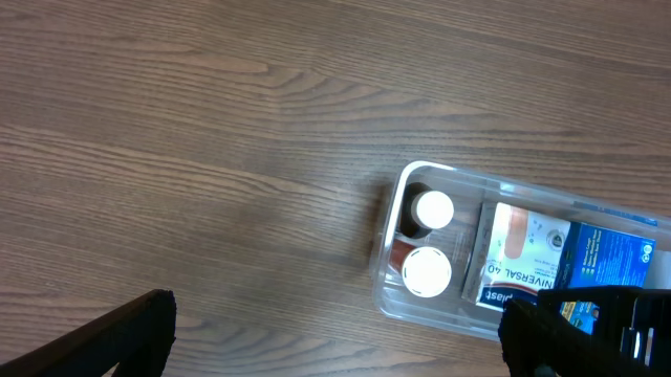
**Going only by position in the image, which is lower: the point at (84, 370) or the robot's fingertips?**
The point at (84, 370).

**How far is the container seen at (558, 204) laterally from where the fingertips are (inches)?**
Right 7.8 in.

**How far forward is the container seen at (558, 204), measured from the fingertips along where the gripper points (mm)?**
195 mm.

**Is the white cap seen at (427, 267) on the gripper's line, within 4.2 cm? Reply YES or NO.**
NO.

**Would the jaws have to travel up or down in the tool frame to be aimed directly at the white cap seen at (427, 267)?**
Down.

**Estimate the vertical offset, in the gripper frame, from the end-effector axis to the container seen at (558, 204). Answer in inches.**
Down 2.9 in.

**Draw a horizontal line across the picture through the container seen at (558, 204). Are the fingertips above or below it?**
Below.

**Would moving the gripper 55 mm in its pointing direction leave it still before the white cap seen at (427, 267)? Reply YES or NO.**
YES.

